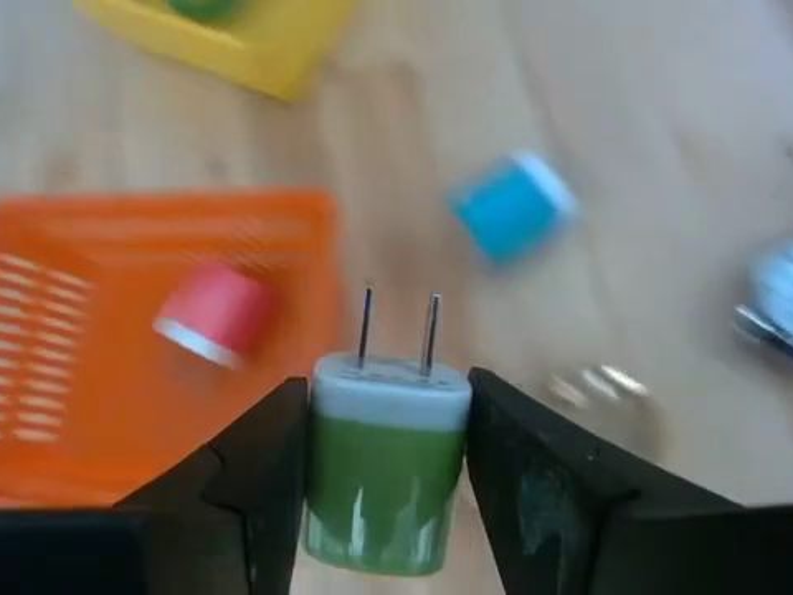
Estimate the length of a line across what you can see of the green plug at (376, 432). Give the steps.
True span ≈ 2.6 cm
Opposite edges: (312, 424), (465, 443)
Span in the image = √((465 - 312)² + (443 - 424)²) = 154 px
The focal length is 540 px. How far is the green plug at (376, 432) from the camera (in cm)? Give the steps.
Depth = focal length · true span / span in the image = 540 · 2.6 / 154 = 9.1 cm
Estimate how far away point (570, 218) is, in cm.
20.3
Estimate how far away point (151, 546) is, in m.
0.035
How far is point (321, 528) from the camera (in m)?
0.092
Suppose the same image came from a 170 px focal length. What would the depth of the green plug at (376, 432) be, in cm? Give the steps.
Depth = focal length · true span / span in the image = 170 · 2.6 / 154 = 2.9 cm
